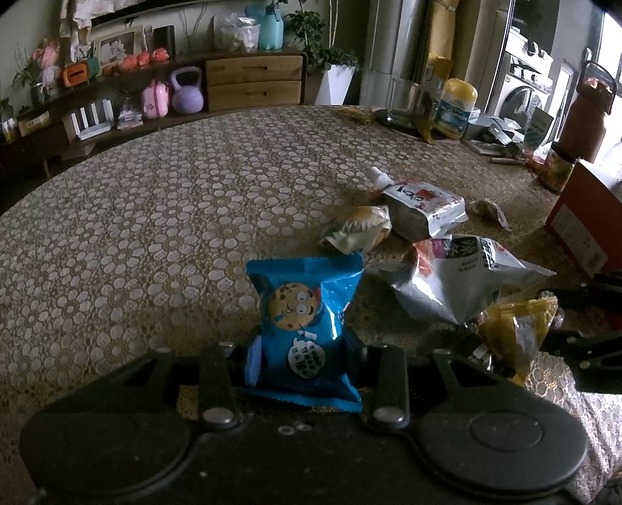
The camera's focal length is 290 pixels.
Operator: Camera-to-point at (207, 89) range?
Robot: approximately 119.6 cm
Operator: Estimate how far from the lens the point at (530, 354) is.
Robot: approximately 13.4 cm
Operator: What's the range from the camera to the point at (337, 40)?
Robot: approximately 127.2 cm
Operator: Check: the point at (182, 445) nearer than 10 cm to camera? True or false?
Robot: true
Operator: How much more remote from the camera is the point at (504, 62) than the point at (201, 225)?
Robot: approximately 78.9 cm
Operator: what is distance of the point at (479, 71) to the camera
Robot: approximately 107.5 cm
